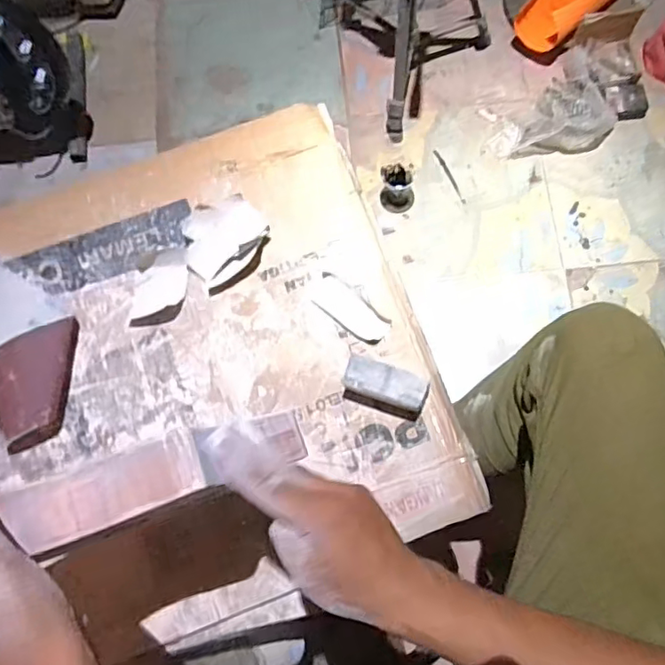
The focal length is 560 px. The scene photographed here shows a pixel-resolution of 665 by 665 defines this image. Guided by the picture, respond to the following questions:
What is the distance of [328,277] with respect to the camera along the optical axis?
667 millimetres

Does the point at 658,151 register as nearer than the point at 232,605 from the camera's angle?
No

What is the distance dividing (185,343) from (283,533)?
1.131 ft

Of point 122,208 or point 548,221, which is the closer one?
point 122,208

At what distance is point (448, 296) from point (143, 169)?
621 millimetres

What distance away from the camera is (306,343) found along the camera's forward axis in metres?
0.66

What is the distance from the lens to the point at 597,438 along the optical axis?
460mm

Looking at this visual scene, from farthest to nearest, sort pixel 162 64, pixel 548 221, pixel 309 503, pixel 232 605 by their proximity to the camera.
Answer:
pixel 162 64 > pixel 548 221 > pixel 232 605 > pixel 309 503

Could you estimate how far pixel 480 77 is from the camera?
1.21 meters

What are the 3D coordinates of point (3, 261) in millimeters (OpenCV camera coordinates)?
(-364, -78, 687)

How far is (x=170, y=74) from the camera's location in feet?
4.23

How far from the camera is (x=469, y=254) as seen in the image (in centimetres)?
112.2

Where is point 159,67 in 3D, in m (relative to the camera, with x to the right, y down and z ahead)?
(-0.364, -0.570, 1.295)

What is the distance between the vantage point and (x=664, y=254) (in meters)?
1.06

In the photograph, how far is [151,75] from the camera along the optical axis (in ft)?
4.24

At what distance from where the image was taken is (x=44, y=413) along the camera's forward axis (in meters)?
0.65

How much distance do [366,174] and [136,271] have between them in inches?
23.96

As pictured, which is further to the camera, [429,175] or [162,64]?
[162,64]

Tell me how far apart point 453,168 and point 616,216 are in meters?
0.35

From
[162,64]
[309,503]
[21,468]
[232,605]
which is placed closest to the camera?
[309,503]

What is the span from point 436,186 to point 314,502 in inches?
36.05

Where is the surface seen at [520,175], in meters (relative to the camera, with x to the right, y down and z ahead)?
(0.392, -0.325, 1.144)

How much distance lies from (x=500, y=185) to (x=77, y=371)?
861 millimetres
